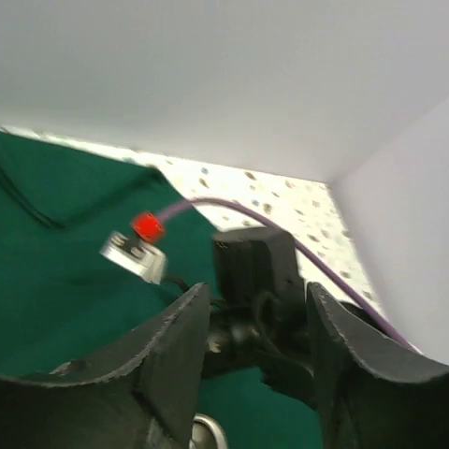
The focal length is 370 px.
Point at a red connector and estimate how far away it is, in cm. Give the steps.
Location: (147, 224)
Edges: (137, 217), (158, 238)
Size in pixels = sqrt((158 - 137)^2 + (238 - 217)^2) = 30 px
Actual size: about 2.4 cm
Depth = focal length * actual size / size in pixels = 370 * 2.4 / 30 = 29.6 cm
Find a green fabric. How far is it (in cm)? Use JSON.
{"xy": [51, 301], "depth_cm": 33.9}
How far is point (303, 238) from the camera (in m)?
0.641
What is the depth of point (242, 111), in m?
0.516
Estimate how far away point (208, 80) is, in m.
0.446
